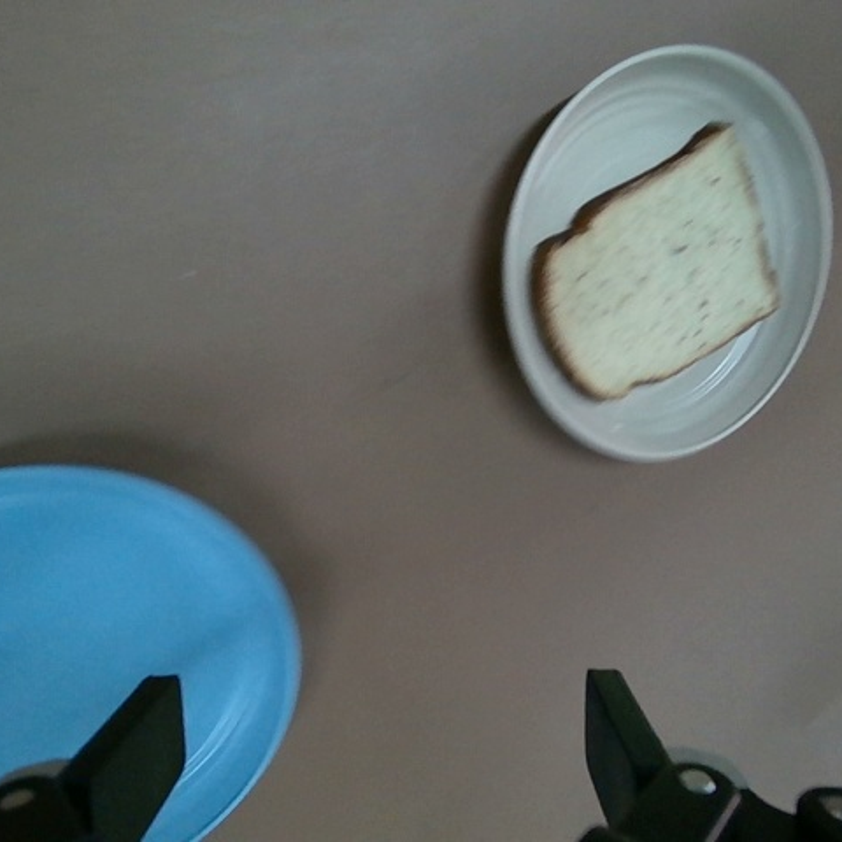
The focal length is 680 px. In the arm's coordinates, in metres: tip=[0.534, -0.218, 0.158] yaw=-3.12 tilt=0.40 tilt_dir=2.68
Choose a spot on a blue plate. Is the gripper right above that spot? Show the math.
Blue plate: at (23, 632)
Going straight down, the gripper lands at: (282, 475)
Error right in the image ≈ -0.113 m
Error up in the image ≈ -0.052 m
Image right, in the arm's axes = (cos(yaw), sin(yaw)) = (cos(-3.12), sin(-3.12)) = (-1.000, -0.022)
Image up, in the arm's axes = (-sin(yaw), cos(yaw)) = (0.022, -1.000)
Move = error right × image right + error up × image up = -0.113 × (-1.000, -0.022) + (-0.052) × (0.022, -1.000) = (0.112, 0.054) m
Target = tip + move = (0.534, -0.218) + (0.112, 0.054) = (0.646, -0.164) m
Distance to move = √(0.112² + 0.054²) = 0.124 m
Lined up (within 0.02 m)? 0.124 ≥ 0.02, so no
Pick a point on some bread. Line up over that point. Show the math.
Bread: at (658, 265)
Going straight down, the gripper lands at: (282, 475)
Error right in the image ≈ 0.194 m
Error up in the image ≈ 0.089 m
Image right, in the arm's axes = (cos(yaw), sin(yaw)) = (cos(-3.12), sin(-3.12)) = (-1.000, -0.022)
Image up, in the arm's axes = (-sin(yaw), cos(yaw)) = (0.022, -1.000)
Move = error right × image right + error up × image up = 0.194 × (-1.000, -0.022) + 0.089 × (0.022, -1.000) = (-0.192, -0.093) m
Target = tip + move = (0.534, -0.218) + (-0.192, -0.093) = (0.342, -0.311) m
Distance to move = √((-0.192)² + (-0.093)²) = 0.213 m
Lined up before the move (within 0.02 m)? 0.213 ≥ 0.02, so no
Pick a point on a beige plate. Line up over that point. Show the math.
Beige plate: at (637, 428)
Going straight down, the gripper lands at: (282, 475)
Error right in the image ≈ 0.188 m
Error up in the image ≈ 0.003 m
Image right, in the arm's axes = (cos(yaw), sin(yaw)) = (cos(-3.12), sin(-3.12)) = (-1.000, -0.022)
Image up, in the arm's axes = (-sin(yaw), cos(yaw)) = (0.022, -1.000)
Move = error right × image right + error up × image up = 0.188 × (-1.000, -0.022) + 0.003 × (0.022, -1.000) = (-0.188, -0.007) m
Target = tip + move = (0.534, -0.218) + (-0.188, -0.007) = (0.346, -0.225) m
Distance to move = √((-0.188)² + (-0.007)²) = 0.188 m
Lined up before the move (within 0.02 m)? 0.188 ≥ 0.02, so no
